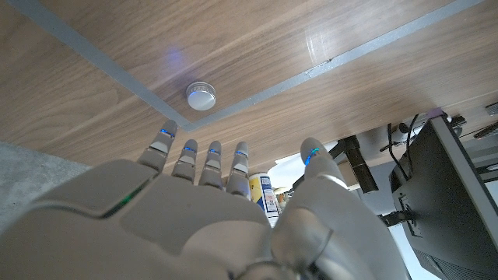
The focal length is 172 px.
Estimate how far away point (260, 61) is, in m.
0.213
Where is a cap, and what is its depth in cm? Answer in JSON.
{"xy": [201, 96], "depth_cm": 22.5}
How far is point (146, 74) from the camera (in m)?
0.203
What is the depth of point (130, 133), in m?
0.287
